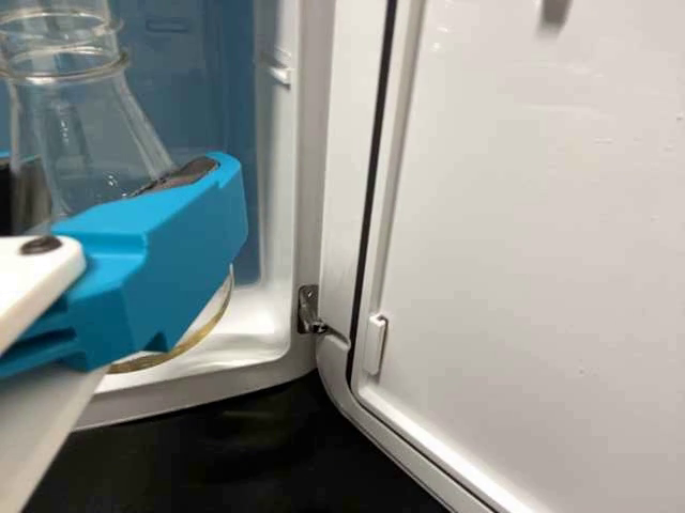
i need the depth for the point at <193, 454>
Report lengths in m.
0.256 m
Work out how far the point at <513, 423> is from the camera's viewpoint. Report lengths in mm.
192 mm
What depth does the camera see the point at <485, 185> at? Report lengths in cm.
16.8 cm
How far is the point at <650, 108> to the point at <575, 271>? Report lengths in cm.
5.3 cm
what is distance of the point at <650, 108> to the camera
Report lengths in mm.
127 mm
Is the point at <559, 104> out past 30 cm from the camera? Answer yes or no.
no
